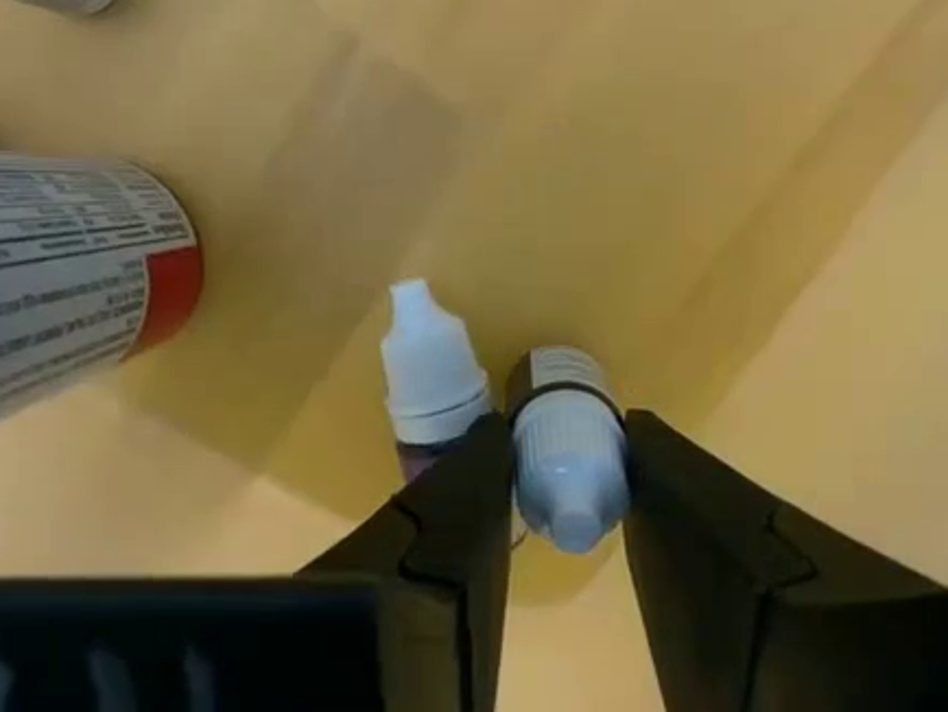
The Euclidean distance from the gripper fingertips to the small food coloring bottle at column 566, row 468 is 2.0 centimetres.
